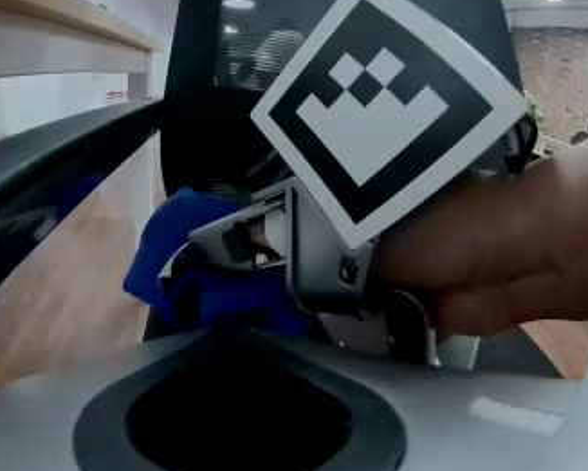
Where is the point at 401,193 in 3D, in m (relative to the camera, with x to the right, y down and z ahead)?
(0.040, -0.014, 0.100)

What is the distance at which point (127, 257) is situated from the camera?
1.02m

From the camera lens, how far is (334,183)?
0.11m

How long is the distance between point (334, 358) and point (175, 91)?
0.25 metres

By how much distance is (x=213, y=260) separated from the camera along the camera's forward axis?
0.534 feet

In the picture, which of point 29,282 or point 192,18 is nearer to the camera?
point 192,18

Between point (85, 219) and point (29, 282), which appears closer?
point (29, 282)

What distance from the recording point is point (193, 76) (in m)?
0.22

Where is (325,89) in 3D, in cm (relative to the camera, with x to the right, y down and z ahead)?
(1.4, -5.7, 10.0)

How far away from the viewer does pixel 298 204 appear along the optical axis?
0.12 metres

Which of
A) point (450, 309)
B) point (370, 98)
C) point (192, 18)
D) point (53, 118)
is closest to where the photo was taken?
point (370, 98)

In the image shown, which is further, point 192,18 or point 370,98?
point 192,18

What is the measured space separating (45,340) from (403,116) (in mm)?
998

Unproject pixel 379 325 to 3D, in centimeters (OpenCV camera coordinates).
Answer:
(4.3, 4.4, 13.6)

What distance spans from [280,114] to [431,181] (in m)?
0.06

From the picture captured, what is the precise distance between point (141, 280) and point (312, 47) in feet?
0.66

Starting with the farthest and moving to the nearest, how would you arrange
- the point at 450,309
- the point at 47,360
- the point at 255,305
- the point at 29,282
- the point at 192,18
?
the point at 29,282, the point at 47,360, the point at 192,18, the point at 255,305, the point at 450,309

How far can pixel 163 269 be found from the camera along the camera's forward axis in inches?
7.15

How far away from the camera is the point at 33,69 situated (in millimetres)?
122

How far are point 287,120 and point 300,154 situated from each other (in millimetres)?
16

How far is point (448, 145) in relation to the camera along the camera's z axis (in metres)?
0.09

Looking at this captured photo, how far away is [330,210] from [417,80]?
2.24 inches

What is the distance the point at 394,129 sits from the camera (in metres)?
0.10
